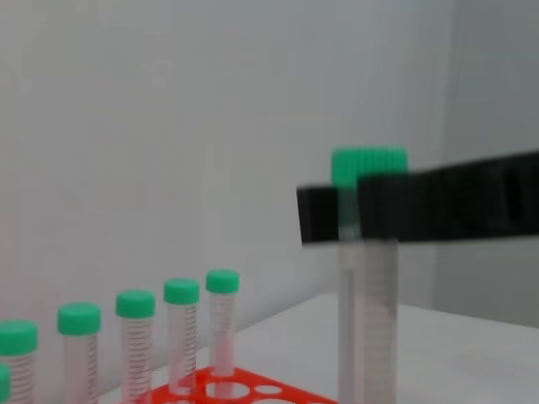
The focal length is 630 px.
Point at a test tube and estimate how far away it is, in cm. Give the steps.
Position in the image: (79, 318)
Opposite edges: (64, 372), (97, 372)
Span in the image = 97 - 64 = 33 px
True span ~ 1.7 cm
Distance from the camera = focal length * true span / span in the image = 630 * 1.7 / 33 = 32.5 cm
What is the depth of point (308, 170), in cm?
69.0
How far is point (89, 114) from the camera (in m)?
0.445
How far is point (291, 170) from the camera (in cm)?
66.3
